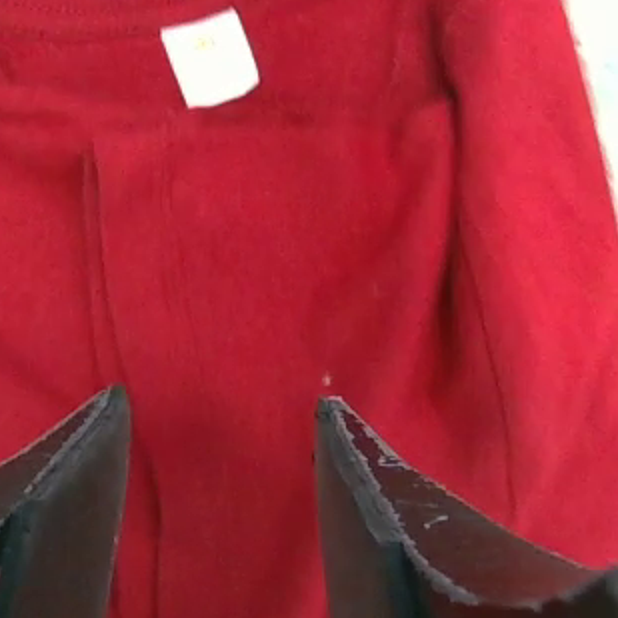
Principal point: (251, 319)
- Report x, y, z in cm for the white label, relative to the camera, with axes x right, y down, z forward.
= [-1.3, -8.5, 25.5]
